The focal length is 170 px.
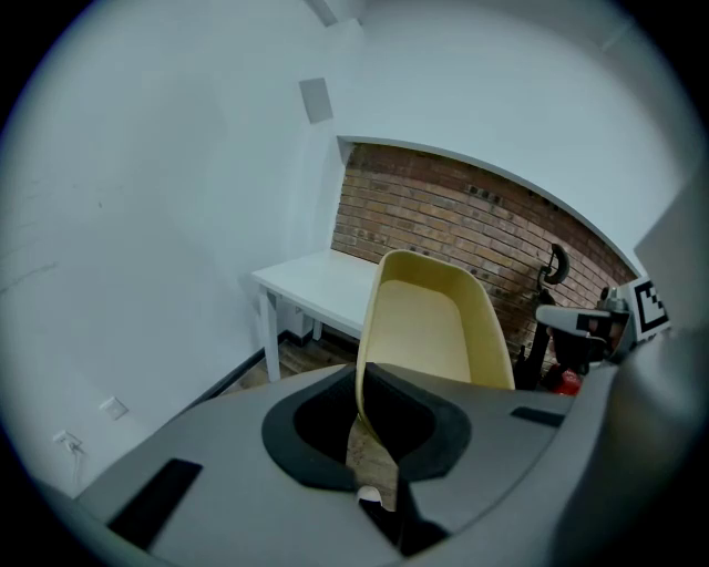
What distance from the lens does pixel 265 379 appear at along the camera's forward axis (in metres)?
0.89

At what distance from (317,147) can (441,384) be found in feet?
3.32

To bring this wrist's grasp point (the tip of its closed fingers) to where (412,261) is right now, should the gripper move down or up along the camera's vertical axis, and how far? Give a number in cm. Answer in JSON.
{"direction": "up", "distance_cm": 7.6}

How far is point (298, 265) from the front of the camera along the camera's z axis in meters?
0.72

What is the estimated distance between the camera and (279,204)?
75.3cm

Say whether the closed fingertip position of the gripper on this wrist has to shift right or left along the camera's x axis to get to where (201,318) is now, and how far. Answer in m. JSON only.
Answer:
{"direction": "left", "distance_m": 0.663}

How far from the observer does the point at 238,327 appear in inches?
30.08

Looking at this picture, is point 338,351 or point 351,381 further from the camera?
point 338,351

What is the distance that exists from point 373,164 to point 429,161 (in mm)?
305

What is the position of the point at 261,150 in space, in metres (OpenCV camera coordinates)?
(-0.392, -0.556, 0.535)

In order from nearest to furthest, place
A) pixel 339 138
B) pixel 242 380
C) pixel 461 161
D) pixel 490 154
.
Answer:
pixel 490 154 → pixel 461 161 → pixel 339 138 → pixel 242 380

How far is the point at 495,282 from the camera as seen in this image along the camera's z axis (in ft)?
2.56

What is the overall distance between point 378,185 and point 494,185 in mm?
630

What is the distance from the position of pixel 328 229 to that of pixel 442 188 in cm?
68.9

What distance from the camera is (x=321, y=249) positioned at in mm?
1011

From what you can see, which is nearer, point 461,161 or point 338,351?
point 461,161

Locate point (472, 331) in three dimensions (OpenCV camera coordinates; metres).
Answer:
(0.119, 0.050, 0.148)

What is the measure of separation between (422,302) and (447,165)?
917 mm

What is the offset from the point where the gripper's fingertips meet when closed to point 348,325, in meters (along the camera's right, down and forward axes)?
(-0.029, 0.064, 0.347)

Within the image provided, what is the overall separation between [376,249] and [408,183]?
41.6cm

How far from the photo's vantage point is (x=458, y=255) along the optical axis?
0.82 metres

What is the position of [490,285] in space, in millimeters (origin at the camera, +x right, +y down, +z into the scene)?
(757, 12, 795)

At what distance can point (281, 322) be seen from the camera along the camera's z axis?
44.41 inches

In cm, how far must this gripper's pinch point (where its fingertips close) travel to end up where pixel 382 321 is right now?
5.1

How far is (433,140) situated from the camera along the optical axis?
58.1cm

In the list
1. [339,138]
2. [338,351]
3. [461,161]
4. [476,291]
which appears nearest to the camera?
[476,291]
